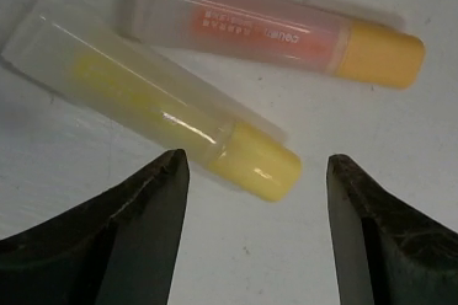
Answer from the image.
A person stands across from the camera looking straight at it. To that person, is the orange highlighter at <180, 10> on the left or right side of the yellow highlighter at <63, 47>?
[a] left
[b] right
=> a
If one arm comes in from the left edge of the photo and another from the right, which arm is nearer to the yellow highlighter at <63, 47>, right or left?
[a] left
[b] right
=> a
